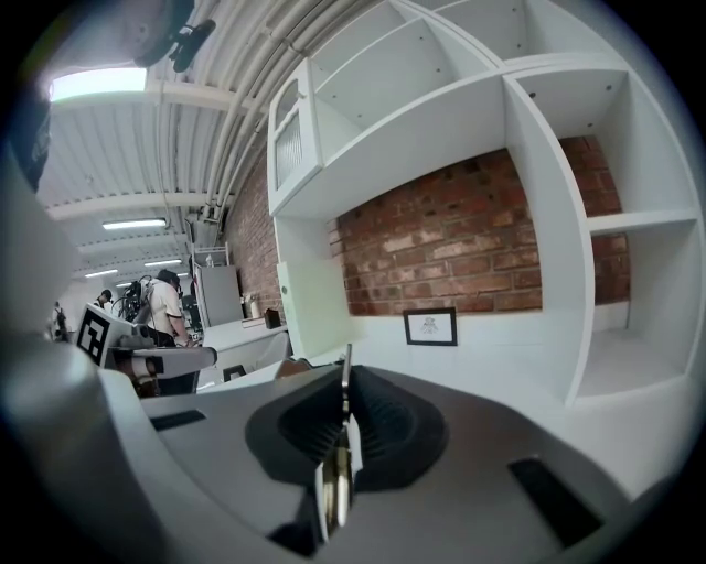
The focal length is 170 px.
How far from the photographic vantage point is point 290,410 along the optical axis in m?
0.057

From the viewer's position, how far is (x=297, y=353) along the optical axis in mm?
513

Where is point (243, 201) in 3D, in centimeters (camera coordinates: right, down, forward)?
(-148.8, -107.2, 183.1)

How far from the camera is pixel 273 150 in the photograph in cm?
49.9

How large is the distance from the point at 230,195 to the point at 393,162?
3.147 m

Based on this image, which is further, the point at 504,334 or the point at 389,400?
the point at 504,334

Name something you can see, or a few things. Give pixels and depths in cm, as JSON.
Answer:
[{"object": "clip", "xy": [345, 377], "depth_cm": 9.9}]

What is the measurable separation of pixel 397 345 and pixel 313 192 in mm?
540

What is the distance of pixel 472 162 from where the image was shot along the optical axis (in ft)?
1.240

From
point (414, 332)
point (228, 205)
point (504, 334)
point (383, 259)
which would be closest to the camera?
point (504, 334)

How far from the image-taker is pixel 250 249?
1.700 meters

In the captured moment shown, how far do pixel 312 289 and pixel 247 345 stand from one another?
70.3cm

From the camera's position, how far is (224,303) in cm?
190.5

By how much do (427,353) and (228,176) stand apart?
260.0cm

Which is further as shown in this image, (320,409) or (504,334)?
(504,334)

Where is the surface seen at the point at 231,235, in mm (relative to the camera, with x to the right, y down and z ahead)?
(-2154, -807, 2431)

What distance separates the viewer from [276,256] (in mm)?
1258

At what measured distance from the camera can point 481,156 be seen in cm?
35.7
